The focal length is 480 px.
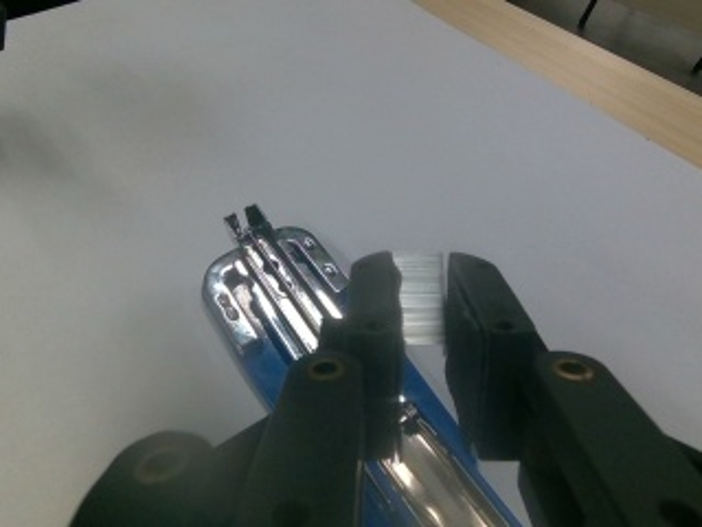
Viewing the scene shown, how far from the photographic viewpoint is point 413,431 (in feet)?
0.48

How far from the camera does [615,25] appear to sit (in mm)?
1733

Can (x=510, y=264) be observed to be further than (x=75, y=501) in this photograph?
Yes

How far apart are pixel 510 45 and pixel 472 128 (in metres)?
0.14

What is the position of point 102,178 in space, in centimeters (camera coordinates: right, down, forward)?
(-13.8, -4.7, 27.1)

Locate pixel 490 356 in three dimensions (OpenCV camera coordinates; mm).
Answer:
(22, 15, 75)

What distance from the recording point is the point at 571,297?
208mm

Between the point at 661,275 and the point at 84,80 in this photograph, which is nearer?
the point at 661,275

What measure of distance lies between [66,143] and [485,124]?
0.824ft

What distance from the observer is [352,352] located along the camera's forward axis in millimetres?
78

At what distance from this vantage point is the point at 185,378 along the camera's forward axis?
7.73 inches

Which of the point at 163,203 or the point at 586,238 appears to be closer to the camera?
the point at 586,238

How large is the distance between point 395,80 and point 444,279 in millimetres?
254

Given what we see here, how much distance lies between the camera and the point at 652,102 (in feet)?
1.06

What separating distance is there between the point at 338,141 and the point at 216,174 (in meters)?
0.07

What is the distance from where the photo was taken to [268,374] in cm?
18.2

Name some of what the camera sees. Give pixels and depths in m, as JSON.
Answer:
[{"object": "staple strip", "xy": [420, 297], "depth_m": 0.093}]

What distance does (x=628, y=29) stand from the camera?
1.70 meters
